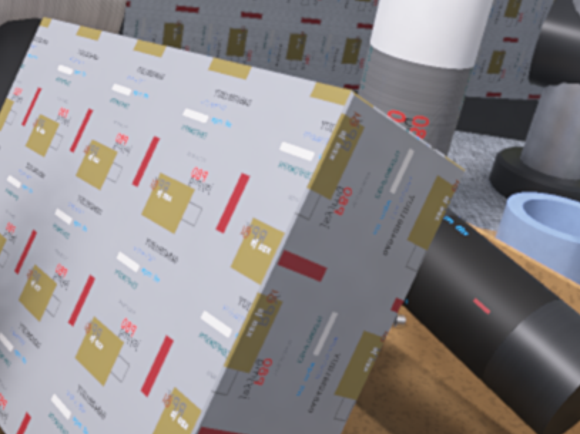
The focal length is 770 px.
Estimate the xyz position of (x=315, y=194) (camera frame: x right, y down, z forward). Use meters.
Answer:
(0.008, -0.007, 0.228)

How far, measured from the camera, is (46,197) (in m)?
0.334

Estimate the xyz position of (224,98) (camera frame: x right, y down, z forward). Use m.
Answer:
(-0.023, -0.041, 0.267)

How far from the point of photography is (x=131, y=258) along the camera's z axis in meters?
0.275

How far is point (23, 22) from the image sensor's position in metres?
0.511

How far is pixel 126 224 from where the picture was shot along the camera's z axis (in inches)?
11.19

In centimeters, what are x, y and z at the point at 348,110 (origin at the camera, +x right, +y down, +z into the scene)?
(1.7, -3.1, 22.6)

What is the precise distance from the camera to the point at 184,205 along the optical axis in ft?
0.864

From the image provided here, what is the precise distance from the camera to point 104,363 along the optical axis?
0.266 m

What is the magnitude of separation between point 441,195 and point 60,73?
198 mm

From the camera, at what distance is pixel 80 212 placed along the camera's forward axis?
310 mm

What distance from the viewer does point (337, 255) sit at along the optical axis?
0.791 feet

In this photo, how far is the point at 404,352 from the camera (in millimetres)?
510
